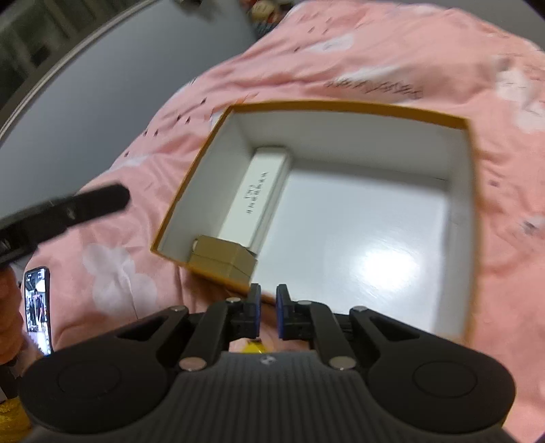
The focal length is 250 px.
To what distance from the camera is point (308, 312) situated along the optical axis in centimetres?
9.2

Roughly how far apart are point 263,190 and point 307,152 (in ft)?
0.293

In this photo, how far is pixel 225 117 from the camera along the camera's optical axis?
1.008 feet

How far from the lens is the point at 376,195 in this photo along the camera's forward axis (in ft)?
1.012

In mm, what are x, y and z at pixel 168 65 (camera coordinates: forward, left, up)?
(1261, 617, 1017)

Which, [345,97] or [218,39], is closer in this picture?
[345,97]

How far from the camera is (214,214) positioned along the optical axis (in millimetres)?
321

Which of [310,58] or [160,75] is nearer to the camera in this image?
[310,58]

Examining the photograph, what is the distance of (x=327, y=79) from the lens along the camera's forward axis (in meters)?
0.420

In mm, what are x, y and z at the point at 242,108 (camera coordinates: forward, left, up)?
(315, 34, 163)

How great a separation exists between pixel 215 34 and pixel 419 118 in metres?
1.876

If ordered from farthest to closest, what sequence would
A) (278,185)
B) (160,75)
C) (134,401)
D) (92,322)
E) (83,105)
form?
1. (160,75)
2. (83,105)
3. (278,185)
4. (92,322)
5. (134,401)

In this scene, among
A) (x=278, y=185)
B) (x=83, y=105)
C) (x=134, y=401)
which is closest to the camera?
(x=134, y=401)

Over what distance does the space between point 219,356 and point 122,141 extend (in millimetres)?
1488

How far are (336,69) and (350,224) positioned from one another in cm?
32.0

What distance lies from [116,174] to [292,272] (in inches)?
12.27

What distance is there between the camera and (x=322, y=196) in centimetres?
33.7

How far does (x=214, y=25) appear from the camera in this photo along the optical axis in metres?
1.400

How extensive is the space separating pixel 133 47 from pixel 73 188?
848 millimetres

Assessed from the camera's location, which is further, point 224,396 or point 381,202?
point 381,202

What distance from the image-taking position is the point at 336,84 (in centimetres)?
40.6

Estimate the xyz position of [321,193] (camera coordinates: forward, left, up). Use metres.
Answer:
(0.339, -0.072, 0.049)

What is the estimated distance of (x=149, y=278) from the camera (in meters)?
0.296
